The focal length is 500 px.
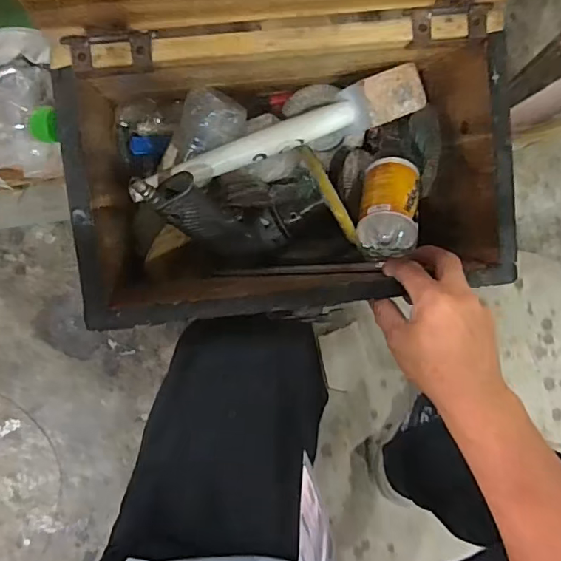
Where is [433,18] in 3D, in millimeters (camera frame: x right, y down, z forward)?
(125, -221, 408)

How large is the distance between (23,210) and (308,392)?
411 millimetres

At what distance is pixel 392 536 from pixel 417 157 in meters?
0.546

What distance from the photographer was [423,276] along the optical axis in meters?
0.408

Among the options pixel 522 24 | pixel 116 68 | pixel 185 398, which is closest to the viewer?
pixel 116 68

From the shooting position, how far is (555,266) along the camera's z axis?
81.2cm

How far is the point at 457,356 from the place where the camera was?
1.245 ft

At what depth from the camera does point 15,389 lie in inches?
28.55

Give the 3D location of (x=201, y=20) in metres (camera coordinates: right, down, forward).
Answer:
(-0.065, -0.212, 0.379)

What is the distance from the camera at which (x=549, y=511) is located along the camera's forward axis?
344 millimetres

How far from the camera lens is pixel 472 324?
0.393 metres

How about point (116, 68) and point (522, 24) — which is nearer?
point (116, 68)

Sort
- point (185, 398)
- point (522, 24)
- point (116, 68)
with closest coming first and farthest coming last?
point (116, 68) → point (185, 398) → point (522, 24)

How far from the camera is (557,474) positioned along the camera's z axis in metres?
0.357

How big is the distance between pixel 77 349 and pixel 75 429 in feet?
0.381

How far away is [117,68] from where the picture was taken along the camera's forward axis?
383 mm

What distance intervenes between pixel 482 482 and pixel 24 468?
2.109ft

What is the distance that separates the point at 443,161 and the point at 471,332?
0.195 meters

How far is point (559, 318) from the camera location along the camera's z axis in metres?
0.812

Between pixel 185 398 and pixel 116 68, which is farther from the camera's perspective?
pixel 185 398

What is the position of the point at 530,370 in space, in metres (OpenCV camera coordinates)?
(0.371, 0.128, 0.804)

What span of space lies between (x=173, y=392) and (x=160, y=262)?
0.441ft

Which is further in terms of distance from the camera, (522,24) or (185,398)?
(522,24)
